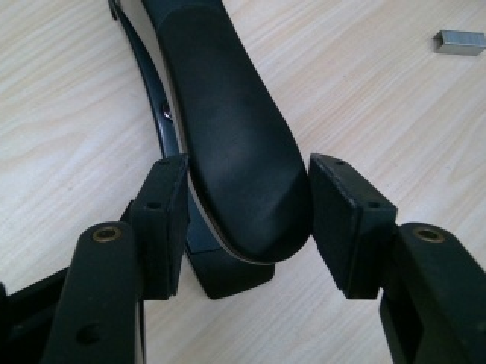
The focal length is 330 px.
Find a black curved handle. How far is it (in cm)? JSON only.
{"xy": [249, 181], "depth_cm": 10.0}
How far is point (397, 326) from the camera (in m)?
0.068
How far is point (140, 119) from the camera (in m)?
0.204
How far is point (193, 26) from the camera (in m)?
0.139
